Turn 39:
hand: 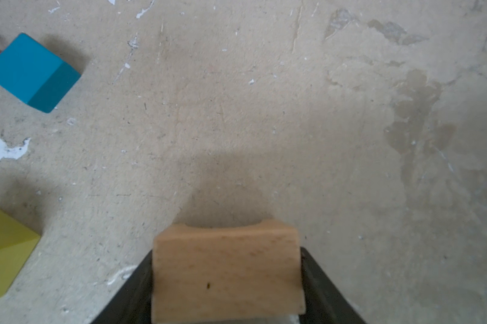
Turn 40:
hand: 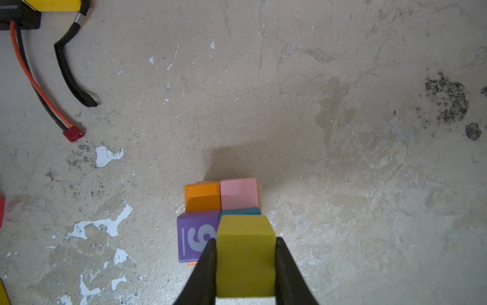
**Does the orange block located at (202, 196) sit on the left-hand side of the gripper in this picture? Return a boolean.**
True

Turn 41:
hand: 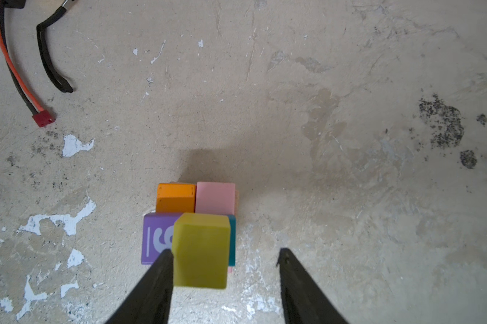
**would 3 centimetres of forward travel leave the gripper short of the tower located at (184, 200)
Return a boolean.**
True

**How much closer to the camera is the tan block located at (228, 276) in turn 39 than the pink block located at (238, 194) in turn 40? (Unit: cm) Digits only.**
5.6

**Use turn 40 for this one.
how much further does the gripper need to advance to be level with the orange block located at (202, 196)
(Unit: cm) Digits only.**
4.6

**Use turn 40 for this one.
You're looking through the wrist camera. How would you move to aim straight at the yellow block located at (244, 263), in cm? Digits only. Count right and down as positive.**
0.2, 0.0

